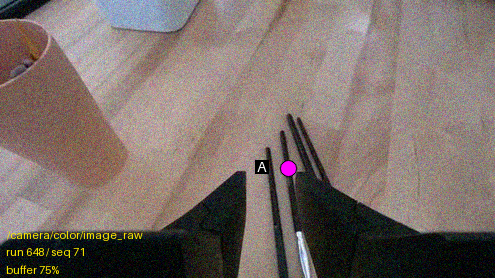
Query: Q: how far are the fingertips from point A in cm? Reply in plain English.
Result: Distance is 13.8 cm.
